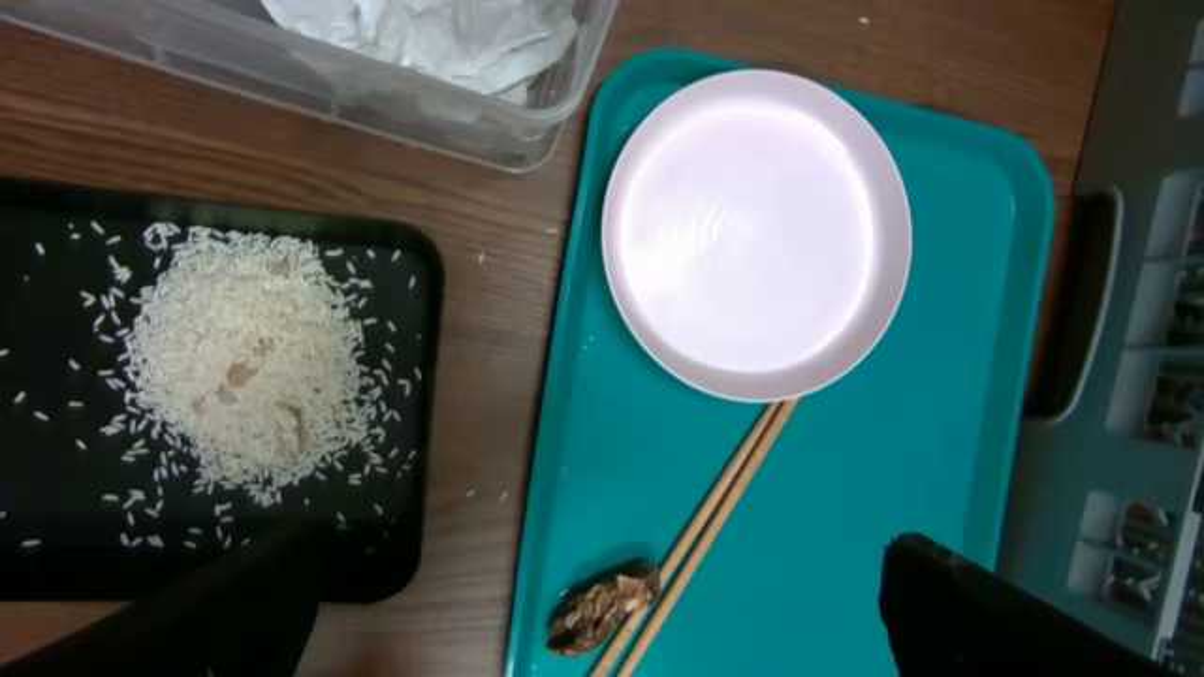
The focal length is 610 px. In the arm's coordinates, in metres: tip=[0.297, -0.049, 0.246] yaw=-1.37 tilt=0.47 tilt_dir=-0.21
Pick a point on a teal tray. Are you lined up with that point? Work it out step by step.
Teal tray: pixel (888, 463)
Spot straight below the gripper: (511, 388)
Offset right in the picture: about 0.238 m
Offset up in the picture: about -0.051 m
Picture right, in the arm's axes = (cos(yaw), sin(yaw)) = (cos(-1.37), sin(-1.37)) = (0.199, -0.980)
Picture up, in the arm's axes = (-sin(yaw), cos(yaw)) = (0.980, 0.199)
Move = offset right * picture right + offset up * picture up = 0.238 * (0.199, -0.980) + (-0.051) * (0.980, 0.199) = (-0.003, -0.243) m
New position = tip + move = (0.297, -0.049) + (-0.003, -0.243) = (0.294, -0.292) m
Distance to move = sqrt((-0.003)^2 + (-0.243)^2) = 0.243 m
Lined up (within 0.02 m)? 0.243 >= 0.02, so no
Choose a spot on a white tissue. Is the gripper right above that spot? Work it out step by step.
White tissue: pixel (482, 44)
Spot straight below the gripper: (511, 388)
Offset right in the picture: about -0.017 m
Offset up in the picture: about 0.172 m
Picture right, in the arm's axes = (cos(yaw), sin(yaw)) = (cos(-1.37), sin(-1.37)) = (0.199, -0.980)
Picture up, in the arm's axes = (-sin(yaw), cos(yaw)) = (0.980, 0.199)
Move = offset right * picture right + offset up * picture up = -0.017 * (0.199, -0.980) + 0.172 * (0.980, 0.199) = (0.165, 0.051) m
New position = tip + move = (0.297, -0.049) + (0.165, 0.051) = (0.462, 0.002) m
Distance to move = sqrt(0.165^2 + 0.051^2) = 0.173 m
Lined up (within 0.02 m)? 0.173 >= 0.02, so no
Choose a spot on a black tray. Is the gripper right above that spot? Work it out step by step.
Black tray: pixel (57, 478)
Spot straight below the gripper: (511, 388)
Offset right in the picture: about -0.224 m
Offset up in the picture: about -0.042 m
Picture right, in the arm's axes = (cos(yaw), sin(yaw)) = (cos(-1.37), sin(-1.37)) = (0.199, -0.980)
Picture up, in the arm's axes = (-sin(yaw), cos(yaw)) = (0.980, 0.199)
Move = offset right * picture right + offset up * picture up = -0.224 * (0.199, -0.980) + (-0.042) * (0.980, 0.199) = (-0.086, 0.211) m
New position = tip + move = (0.297, -0.049) + (-0.086, 0.211) = (0.211, 0.162) m
Distance to move = sqrt((-0.086)^2 + 0.211^2) = 0.228 m
Lined up (within 0.02 m)? 0.228 >= 0.02, so no
